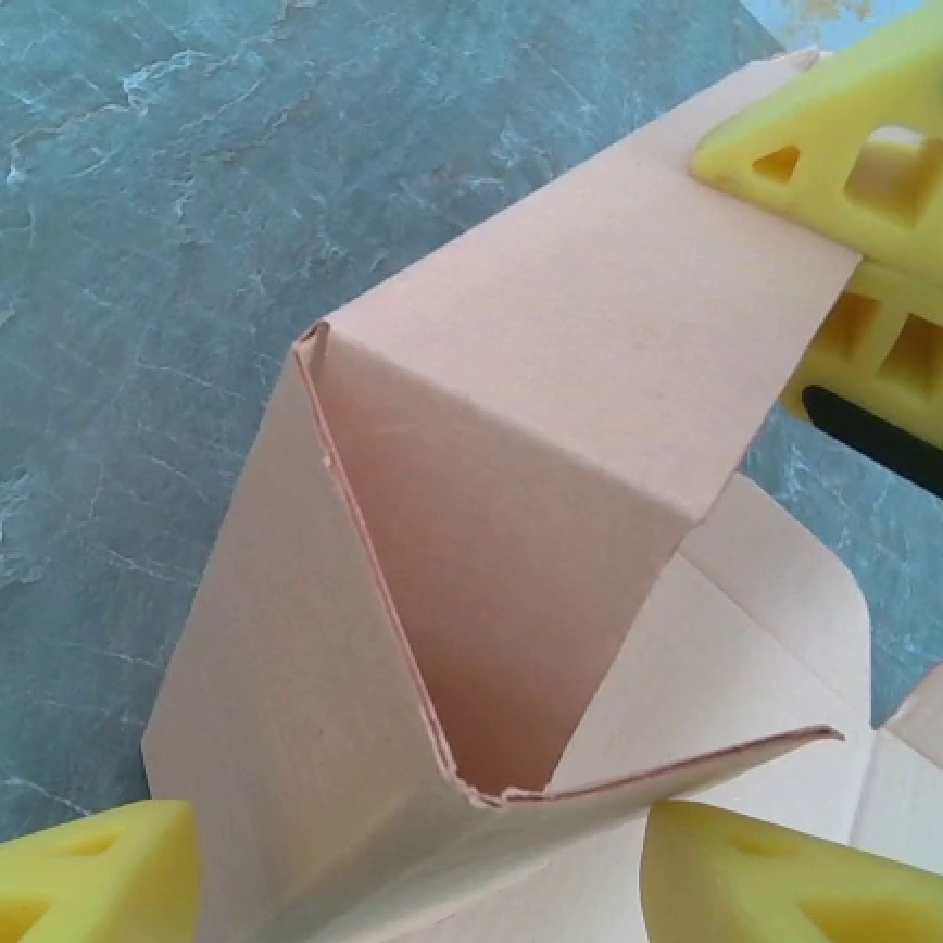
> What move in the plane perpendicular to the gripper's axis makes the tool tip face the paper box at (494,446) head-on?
Right by 0.7 cm, then up by 4.4 cm.
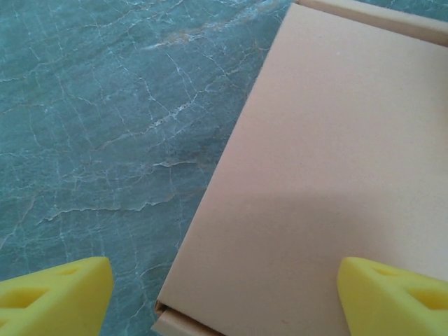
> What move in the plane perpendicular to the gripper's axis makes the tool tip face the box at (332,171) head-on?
Right by 4.1 cm, then up by 2.5 cm.
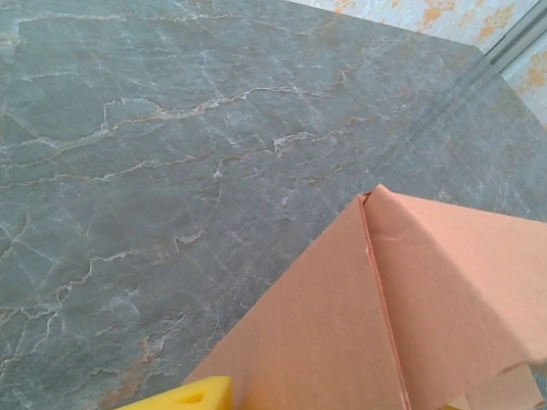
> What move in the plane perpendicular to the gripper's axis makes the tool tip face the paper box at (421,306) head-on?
Right by 2.0 cm, then up by 3.8 cm.
